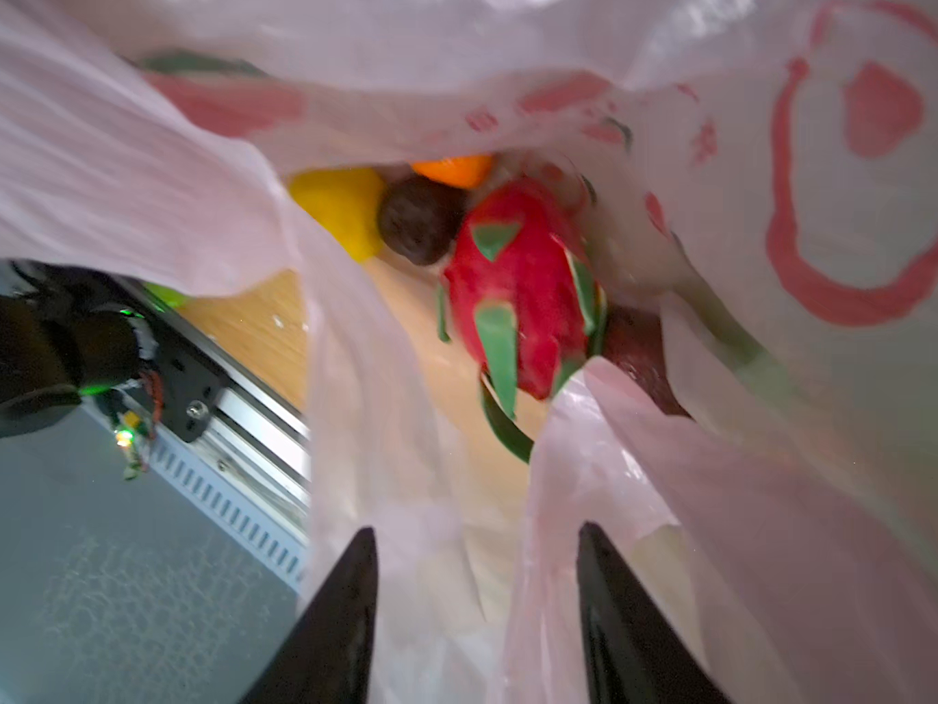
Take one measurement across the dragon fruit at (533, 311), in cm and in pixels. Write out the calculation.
Actual size ≈ 8.1 cm
Endpoints: (466, 349), (594, 278)
Size in pixels = √((594 - 466)² + (349 - 278)²) = 146 px
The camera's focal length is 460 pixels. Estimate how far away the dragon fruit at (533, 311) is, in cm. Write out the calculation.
Distance = focal length × actual size / size in pixels = 460 × 8.1 / 146 = 25.5 cm
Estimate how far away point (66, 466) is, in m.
0.449
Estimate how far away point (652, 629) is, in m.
0.066
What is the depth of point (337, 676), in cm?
7.1
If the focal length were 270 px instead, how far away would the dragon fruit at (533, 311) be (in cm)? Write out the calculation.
Distance = focal length × actual size / size in pixels = 270 × 8.1 / 146 = 15.0 cm
